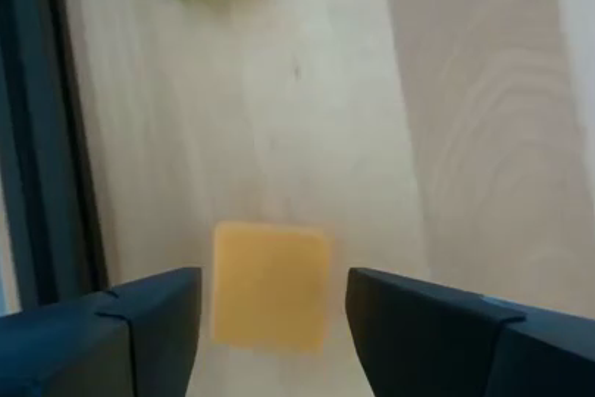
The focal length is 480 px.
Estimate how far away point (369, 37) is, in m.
0.150
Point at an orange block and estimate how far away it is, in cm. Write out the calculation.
Pixel: (271, 287)
Edge pixels: (267, 349), (273, 224)
Size in the image = √((273 - 267)² + (349 - 224)²) = 125 px
Actual size ≈ 3.3 cm
Distance = focal length · actual size / size in the image = 480 · 3.3 / 125 = 12.7 cm
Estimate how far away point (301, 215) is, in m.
0.153
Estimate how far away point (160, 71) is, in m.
0.162
